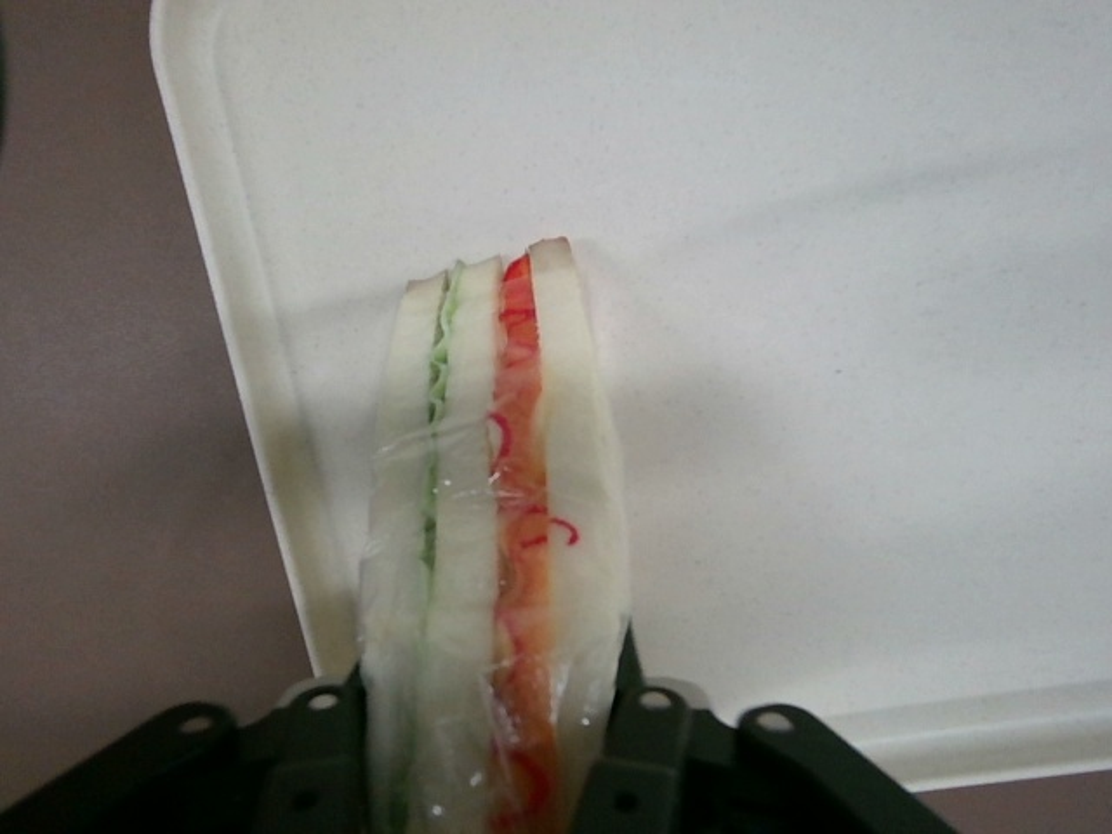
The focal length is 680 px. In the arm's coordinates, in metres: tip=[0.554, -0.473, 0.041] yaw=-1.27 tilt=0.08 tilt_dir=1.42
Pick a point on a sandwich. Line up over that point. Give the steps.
Sandwich: pixel (496, 539)
Where the gripper would land: (510, 641)
Gap right in the image ≈ 0.003 m
Gap up in the image ≈ 0.036 m
Image right, in the arm's axes = (cos(yaw), sin(yaw)) = (cos(-1.27), sin(-1.27)) = (0.296, -0.955)
Image up, in the arm's axes = (-sin(yaw), cos(yaw)) = (0.955, 0.296)
Move = gap right * image right + gap up * image up = 0.003 * (0.296, -0.955) + 0.036 * (0.955, 0.296) = (0.035, 0.008) m
New position = tip + move = (0.554, -0.473) + (0.035, 0.008) = (0.589, -0.465) m
Length of the move = sqrt(0.035^2 + 0.008^2) = 0.036 m
Lined up to begin with (within 0.02 m)? 0.036 >= 0.02, so no
